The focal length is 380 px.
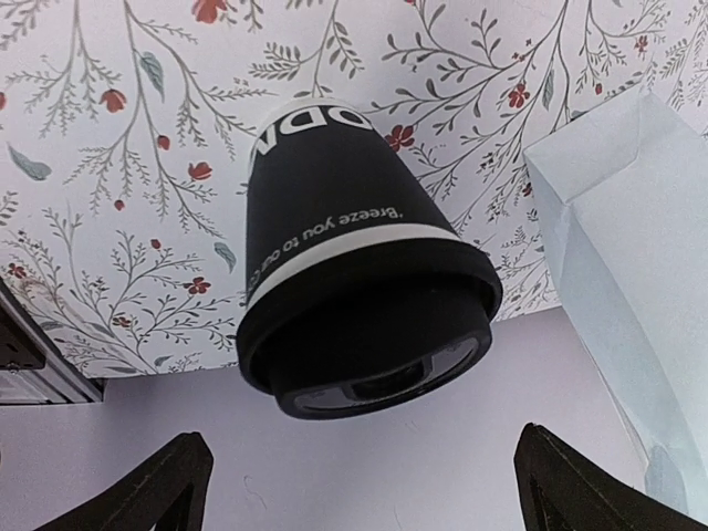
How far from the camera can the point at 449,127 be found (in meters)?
0.195

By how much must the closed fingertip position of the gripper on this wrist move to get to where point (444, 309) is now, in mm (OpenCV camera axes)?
(21, -40, 2)

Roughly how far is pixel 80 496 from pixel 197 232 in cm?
36.1

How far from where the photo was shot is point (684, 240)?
5.80 inches

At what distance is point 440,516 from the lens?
35.0 cm

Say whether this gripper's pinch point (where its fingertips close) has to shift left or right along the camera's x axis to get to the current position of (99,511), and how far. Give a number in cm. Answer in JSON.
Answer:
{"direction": "left", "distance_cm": 5.3}

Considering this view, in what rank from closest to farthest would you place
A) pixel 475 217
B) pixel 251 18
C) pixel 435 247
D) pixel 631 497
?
pixel 631 497
pixel 435 247
pixel 251 18
pixel 475 217

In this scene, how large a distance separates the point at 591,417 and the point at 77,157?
2.175 feet

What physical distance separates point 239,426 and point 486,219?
32.2 centimetres

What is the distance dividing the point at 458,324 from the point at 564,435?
1.646 ft

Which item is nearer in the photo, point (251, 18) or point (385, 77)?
point (251, 18)

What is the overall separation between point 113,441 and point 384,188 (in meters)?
0.422

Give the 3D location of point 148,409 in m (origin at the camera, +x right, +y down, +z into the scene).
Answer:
(-0.233, 0.165, 0.359)

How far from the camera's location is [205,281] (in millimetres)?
242

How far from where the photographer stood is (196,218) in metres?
0.196

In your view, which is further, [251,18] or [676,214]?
[676,214]

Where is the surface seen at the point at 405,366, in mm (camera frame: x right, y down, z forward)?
(12, 24, 87)

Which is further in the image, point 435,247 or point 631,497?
point 435,247

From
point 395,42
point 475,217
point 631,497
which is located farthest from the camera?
point 475,217

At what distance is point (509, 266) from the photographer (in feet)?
1.147

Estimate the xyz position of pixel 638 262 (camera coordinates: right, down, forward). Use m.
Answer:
(0.148, 0.000, 0.159)

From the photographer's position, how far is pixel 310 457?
0.367 meters

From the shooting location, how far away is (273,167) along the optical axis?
0.129m

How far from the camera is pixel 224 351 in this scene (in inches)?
12.90

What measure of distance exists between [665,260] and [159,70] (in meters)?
0.255

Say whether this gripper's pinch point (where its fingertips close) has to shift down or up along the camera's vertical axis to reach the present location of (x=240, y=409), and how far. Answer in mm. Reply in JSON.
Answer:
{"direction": "down", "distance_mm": 109}

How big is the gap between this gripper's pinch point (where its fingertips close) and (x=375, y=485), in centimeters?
33.0
